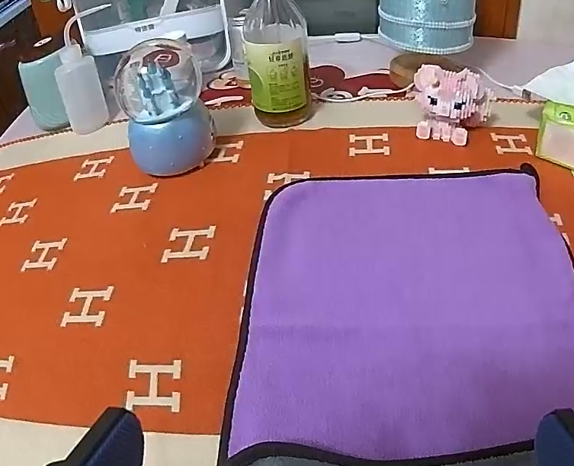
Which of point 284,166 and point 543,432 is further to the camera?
point 284,166

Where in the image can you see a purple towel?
(416, 313)

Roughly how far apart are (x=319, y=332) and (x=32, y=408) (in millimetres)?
256

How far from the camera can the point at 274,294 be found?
388 millimetres

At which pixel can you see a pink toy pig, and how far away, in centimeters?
(448, 100), 49.6 centimeters

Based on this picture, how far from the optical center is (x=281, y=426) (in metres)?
0.30

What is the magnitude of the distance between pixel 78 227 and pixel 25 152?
260 mm

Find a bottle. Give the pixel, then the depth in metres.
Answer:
(278, 49), 0.500 metres

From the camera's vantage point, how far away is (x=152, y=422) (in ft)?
1.06

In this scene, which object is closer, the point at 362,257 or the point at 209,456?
the point at 209,456

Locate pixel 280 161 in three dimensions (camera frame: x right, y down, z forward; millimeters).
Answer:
(-8, -81, 528)

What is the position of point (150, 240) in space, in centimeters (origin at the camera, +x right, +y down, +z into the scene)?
(-13.8, 0.6, 46.1)

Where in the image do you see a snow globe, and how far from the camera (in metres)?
[168, 113], 0.491 metres

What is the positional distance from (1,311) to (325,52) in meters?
0.61

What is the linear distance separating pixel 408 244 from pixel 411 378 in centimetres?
13.2

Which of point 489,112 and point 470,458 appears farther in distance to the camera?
point 489,112

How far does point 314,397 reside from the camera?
1.044ft

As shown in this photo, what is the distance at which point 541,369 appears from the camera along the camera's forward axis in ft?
1.01

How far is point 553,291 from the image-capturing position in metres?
0.35

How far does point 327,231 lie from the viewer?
0.43 metres

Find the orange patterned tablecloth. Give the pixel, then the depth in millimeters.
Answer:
[71,267], 450 millimeters

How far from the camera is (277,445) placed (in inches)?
10.59
